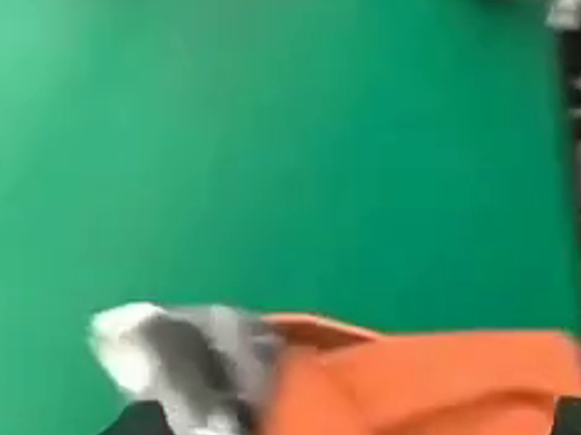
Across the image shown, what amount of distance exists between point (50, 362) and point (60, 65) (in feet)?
0.634

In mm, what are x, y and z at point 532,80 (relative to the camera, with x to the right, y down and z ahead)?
(214, -120, 728)

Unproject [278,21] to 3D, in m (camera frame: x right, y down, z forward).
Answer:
(-0.010, -0.144, 0.612)

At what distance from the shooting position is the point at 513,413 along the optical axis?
0.981 ft

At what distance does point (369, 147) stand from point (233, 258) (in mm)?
156

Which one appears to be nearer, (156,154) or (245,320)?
(245,320)

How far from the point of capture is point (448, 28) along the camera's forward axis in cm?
70.8

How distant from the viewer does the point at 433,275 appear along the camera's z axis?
0.553m

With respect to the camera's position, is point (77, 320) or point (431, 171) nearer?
point (77, 320)

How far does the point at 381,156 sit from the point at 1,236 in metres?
0.279

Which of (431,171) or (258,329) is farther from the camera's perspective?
(431,171)

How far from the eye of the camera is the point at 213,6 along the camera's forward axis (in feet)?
1.932

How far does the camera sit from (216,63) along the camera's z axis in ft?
1.843

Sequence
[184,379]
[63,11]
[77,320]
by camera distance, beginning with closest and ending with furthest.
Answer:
1. [184,379]
2. [77,320]
3. [63,11]

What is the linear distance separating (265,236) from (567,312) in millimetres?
249

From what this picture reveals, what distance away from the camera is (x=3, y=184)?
0.441 m

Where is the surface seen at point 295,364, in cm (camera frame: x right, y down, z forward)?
(0.2, 5.6, 29.9)

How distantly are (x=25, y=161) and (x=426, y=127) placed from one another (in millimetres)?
310

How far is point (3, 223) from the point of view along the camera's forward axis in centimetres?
42.9

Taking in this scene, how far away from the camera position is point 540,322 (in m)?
0.579

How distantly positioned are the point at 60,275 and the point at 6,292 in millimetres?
31

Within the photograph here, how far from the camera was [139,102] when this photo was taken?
0.513 meters

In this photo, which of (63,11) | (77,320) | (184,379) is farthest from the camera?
(63,11)
